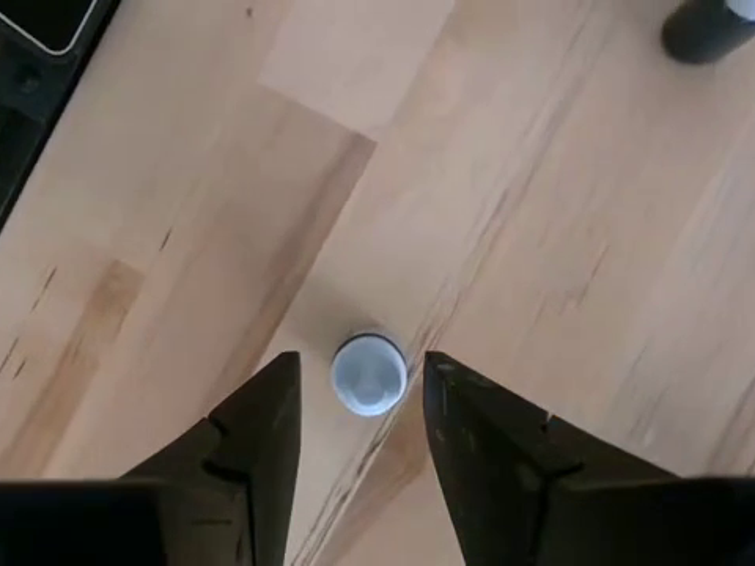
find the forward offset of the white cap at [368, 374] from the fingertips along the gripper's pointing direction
around 0.9 centimeters
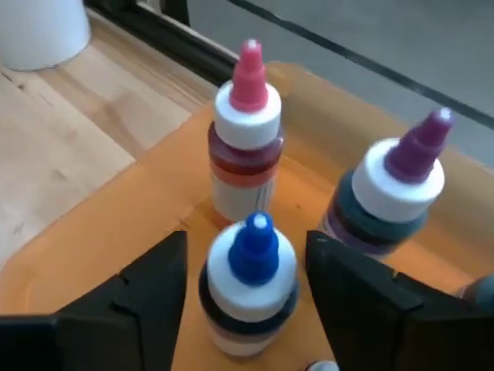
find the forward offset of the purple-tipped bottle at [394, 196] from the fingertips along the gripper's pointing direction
around 0.9 centimeters
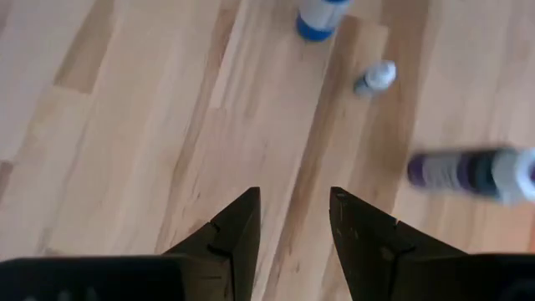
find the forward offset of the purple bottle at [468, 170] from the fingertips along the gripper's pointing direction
around 5.6 centimeters
